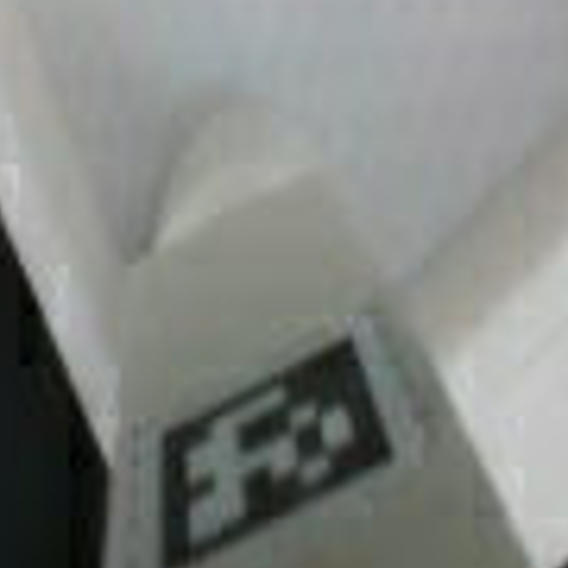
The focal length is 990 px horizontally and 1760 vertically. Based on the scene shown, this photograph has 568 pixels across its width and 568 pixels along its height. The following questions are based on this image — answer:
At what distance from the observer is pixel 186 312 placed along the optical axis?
0.414 ft

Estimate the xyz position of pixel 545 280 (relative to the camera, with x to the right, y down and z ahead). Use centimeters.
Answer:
(4.1, 0.0, 15.9)

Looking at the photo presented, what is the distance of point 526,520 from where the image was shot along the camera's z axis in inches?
6.58

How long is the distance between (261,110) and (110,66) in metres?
0.027

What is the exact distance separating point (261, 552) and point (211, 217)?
0.216 feet

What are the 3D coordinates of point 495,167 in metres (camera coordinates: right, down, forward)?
(0.038, -0.012, 0.182)

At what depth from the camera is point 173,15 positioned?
0.569 ft

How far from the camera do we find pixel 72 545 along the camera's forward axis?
19.3 cm

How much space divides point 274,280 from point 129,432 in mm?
23

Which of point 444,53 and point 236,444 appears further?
point 444,53

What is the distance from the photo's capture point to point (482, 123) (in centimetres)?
18.0

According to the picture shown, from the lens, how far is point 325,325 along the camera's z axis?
110mm

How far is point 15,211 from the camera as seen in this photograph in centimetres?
14.9

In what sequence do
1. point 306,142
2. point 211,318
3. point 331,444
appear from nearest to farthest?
point 331,444
point 211,318
point 306,142

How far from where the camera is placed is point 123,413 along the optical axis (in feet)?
0.373

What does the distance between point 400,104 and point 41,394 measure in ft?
0.241

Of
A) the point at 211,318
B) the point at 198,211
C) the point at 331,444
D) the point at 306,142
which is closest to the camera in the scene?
the point at 331,444

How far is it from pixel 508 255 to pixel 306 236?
0.167 ft

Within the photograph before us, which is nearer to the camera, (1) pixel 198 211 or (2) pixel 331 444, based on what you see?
(2) pixel 331 444

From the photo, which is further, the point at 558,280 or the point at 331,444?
the point at 558,280

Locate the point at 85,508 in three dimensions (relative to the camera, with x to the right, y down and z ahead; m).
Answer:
(-0.039, 0.025, 0.192)

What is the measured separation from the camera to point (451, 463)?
85 mm

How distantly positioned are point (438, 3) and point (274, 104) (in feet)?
0.099
